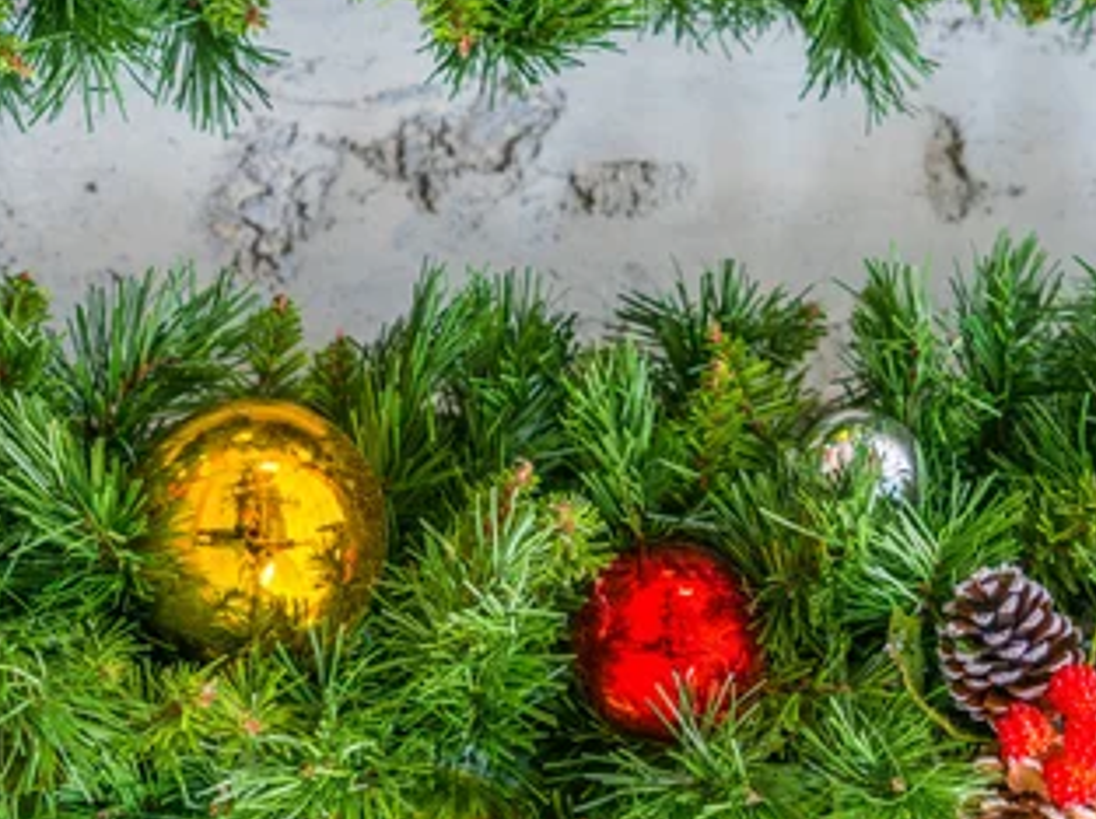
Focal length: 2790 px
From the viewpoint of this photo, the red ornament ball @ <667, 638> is 914 mm away.
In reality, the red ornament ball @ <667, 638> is 60 mm wide.
